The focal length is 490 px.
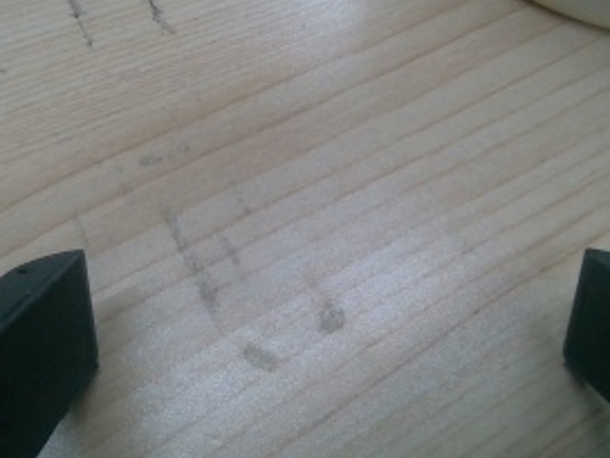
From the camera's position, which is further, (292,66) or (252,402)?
(292,66)

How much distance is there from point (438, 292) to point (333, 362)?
0.115 ft

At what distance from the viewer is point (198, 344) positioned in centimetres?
12.4

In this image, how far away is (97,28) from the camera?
0.556 ft

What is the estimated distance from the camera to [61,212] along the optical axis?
0.137 m

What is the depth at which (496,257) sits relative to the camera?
0.140m

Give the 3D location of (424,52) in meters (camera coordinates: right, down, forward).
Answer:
(0.041, -0.061, 0.173)

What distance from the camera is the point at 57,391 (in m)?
0.078

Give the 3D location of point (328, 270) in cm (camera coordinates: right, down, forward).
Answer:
(0.6, 1.1, 13.5)

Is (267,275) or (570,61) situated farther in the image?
(570,61)

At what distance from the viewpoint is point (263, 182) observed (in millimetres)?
145

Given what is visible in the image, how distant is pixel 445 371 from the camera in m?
0.125

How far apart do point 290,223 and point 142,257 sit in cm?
4.3

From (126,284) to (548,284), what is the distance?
116mm

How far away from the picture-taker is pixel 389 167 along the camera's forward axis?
15.1 cm

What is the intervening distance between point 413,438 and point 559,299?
57 millimetres

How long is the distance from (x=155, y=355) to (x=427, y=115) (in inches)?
4.36

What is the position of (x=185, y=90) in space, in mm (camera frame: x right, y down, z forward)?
(-40, -45, 159)

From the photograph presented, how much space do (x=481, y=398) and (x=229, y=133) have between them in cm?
10.3

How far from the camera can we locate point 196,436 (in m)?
0.114
